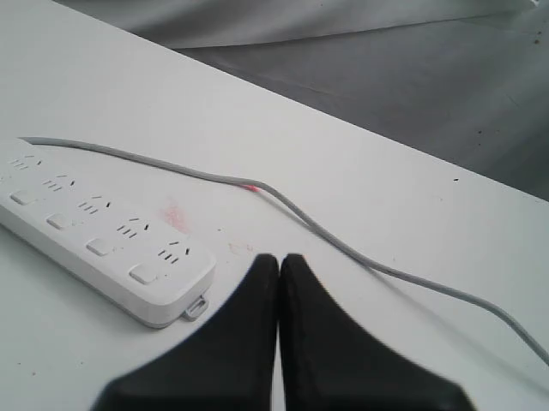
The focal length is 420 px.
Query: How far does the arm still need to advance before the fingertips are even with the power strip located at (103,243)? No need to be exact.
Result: 0.18 metres.
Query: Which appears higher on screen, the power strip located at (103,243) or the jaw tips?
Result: The power strip located at (103,243).
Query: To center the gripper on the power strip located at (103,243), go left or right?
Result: Left.
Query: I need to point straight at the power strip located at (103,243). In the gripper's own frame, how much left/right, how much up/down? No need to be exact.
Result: Left: 0.13 metres and down: 0.08 metres.
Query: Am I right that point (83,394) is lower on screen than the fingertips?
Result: Yes.
